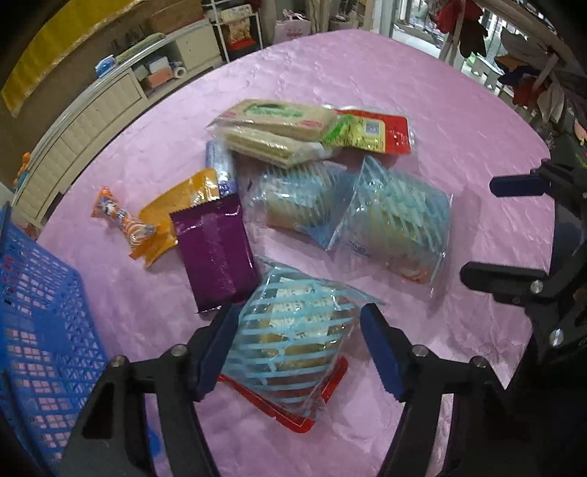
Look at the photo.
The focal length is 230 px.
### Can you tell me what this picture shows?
A black gripper reaches toward an assortment of wrapped packets in various colours, with part of a blue container at the left and another dark mechanical arm at the right.

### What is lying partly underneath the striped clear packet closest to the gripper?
A red packet is partly underneath it.

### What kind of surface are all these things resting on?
They are on a table with a pink, rounded top.

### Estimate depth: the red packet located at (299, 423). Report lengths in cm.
~9.2 cm

